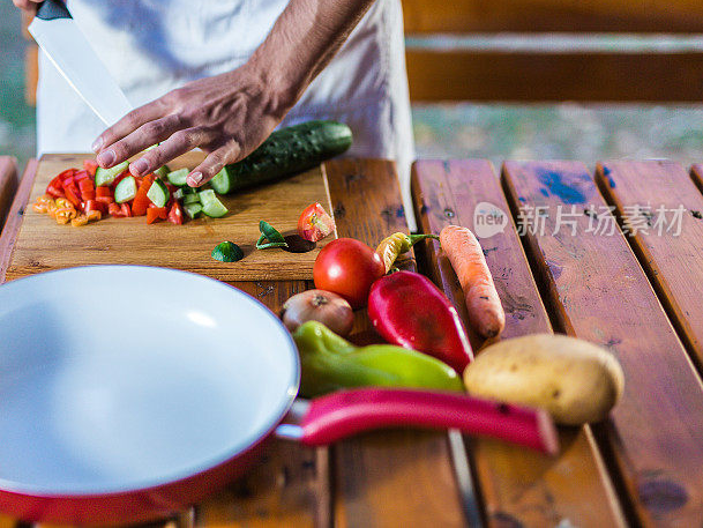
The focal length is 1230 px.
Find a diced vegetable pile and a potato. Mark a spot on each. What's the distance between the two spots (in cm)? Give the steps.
Diced vegetable pile: pixel (126, 195), depth ≈ 113.3 cm
Potato: pixel (548, 377), depth ≈ 84.7 cm
Offset in the image plane ≈ 34.9 cm
Depth offset = 113.3 − 84.7 = 28.6 cm
Straight-line distance = √(offset in the image plane² + depth offset²) = √(34.9² + 28.6²) = 45.1 cm
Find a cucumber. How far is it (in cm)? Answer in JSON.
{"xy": [285, 155], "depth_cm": 119.8}
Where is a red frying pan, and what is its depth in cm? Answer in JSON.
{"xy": [131, 395], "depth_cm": 89.0}
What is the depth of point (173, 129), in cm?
115.5
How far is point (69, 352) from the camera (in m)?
0.924
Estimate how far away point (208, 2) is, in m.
1.332
